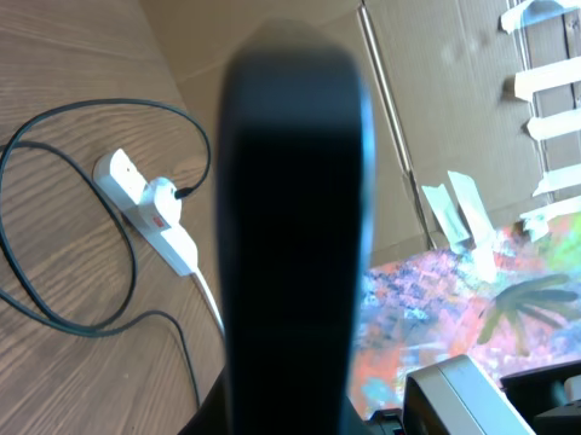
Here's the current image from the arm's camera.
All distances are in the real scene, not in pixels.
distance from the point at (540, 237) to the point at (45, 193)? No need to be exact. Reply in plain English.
They're about 110cm apart.
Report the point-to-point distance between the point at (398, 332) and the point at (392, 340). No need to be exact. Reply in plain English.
Just about 3cm.
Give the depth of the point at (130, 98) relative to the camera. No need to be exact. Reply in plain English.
Around 62cm.
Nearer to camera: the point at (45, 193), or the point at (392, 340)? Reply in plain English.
The closer one is the point at (45, 193).
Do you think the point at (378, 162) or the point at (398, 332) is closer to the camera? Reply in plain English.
Closer: the point at (378, 162)
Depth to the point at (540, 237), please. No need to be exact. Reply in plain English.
Close to 102cm.
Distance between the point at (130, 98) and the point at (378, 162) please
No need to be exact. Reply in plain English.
Around 58cm, point to point.
